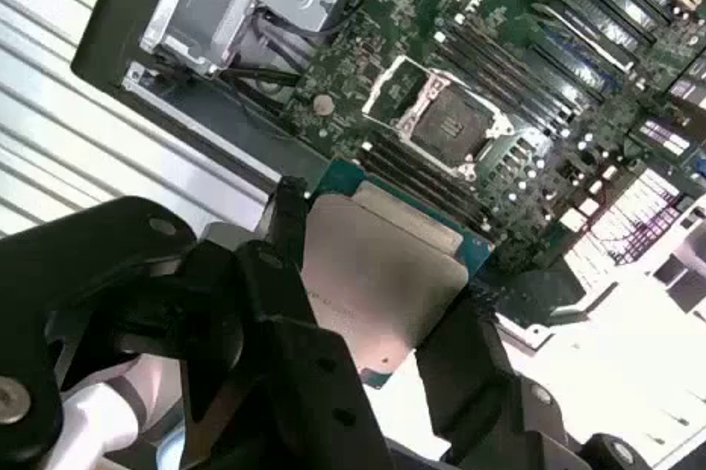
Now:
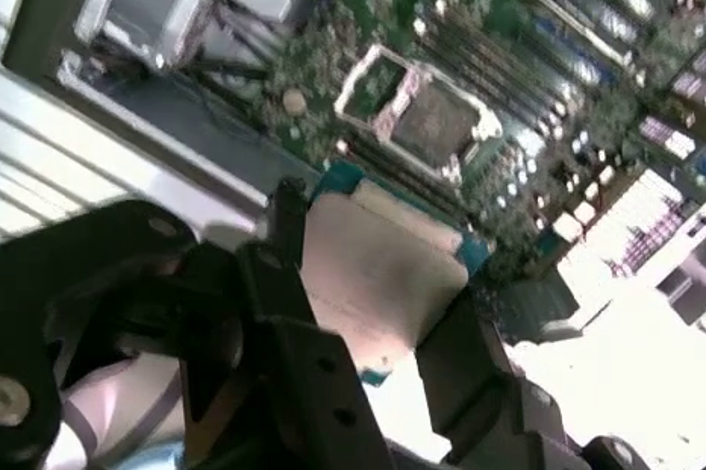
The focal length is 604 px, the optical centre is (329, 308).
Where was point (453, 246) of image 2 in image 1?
moved
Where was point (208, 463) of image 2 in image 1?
on the gripper
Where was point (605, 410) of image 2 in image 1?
hidden
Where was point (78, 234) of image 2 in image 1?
on the gripper
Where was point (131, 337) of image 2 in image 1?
on the gripper
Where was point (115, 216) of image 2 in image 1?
on the gripper
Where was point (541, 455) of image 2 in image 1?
on the gripper
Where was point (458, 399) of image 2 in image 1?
on the gripper
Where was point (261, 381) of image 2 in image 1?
on the gripper
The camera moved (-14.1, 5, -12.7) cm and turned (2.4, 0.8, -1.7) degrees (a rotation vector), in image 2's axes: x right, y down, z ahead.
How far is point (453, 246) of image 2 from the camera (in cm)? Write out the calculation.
Same point in image 1: it moved, so can't triangulate
Depth: about 14.2 cm
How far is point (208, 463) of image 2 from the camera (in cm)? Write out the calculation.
Same point in image 1: it moves with the camera, so can't triangulate
Depth: about 7.4 cm
